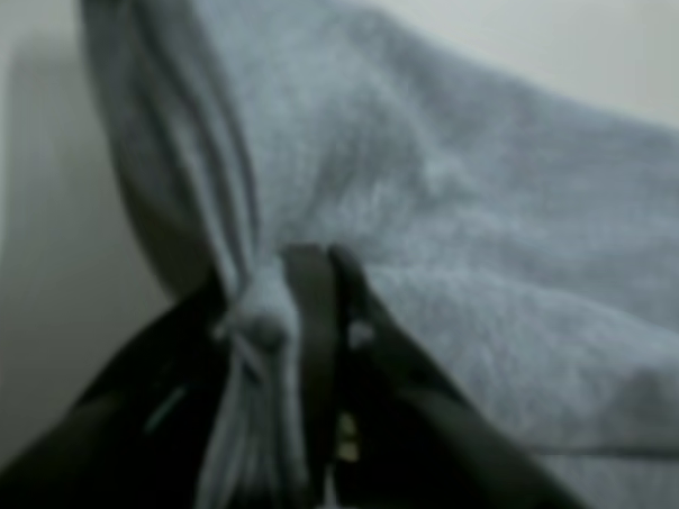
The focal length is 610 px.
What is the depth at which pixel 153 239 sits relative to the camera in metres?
0.168

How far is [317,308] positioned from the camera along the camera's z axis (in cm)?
9.8

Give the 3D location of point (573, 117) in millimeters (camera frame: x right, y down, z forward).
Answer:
(68, -40, 191)

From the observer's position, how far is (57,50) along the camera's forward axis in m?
0.165

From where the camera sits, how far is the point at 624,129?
0.646 feet

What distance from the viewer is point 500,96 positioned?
0.599 feet

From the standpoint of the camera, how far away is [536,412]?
0.162 m

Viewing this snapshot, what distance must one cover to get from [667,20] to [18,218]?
22.9 cm

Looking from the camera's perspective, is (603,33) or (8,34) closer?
(8,34)

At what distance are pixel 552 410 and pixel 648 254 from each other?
0.203 ft

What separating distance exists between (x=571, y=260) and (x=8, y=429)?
163 mm

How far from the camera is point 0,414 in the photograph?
15.0 centimetres

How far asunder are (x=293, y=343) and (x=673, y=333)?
0.141 metres

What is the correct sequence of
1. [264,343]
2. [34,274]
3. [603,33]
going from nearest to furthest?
1. [264,343]
2. [34,274]
3. [603,33]

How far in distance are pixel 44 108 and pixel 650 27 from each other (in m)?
0.206

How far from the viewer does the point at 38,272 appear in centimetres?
15.7

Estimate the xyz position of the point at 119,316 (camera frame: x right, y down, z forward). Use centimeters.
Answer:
(-6.1, 1.7, 16.2)

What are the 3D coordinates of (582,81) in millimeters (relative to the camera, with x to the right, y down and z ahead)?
(81, -58, 220)

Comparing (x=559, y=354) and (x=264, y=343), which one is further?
(x=559, y=354)

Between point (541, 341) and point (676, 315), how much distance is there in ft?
0.171

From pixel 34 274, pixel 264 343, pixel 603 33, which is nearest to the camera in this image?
pixel 264 343

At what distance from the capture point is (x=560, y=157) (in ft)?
0.620

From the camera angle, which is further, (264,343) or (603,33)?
(603,33)
